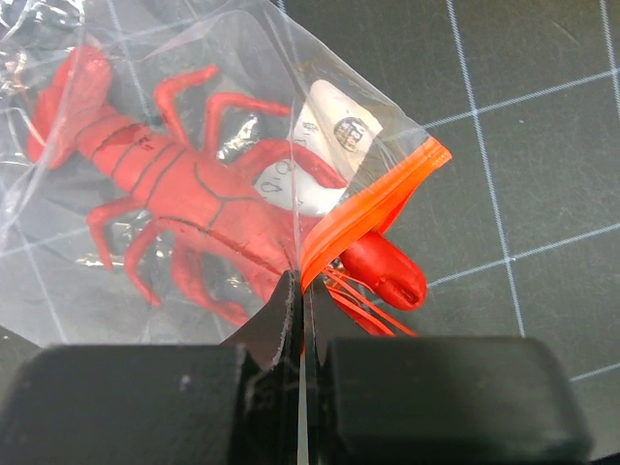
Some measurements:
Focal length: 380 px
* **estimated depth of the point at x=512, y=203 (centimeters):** 27
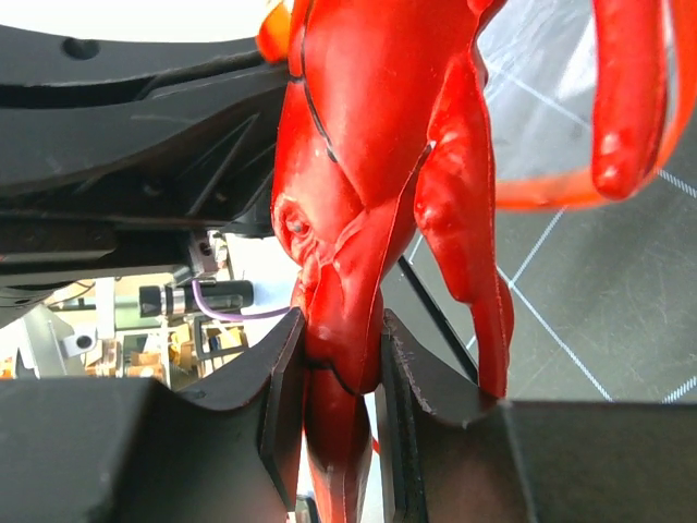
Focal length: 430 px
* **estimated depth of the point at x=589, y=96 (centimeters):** 24
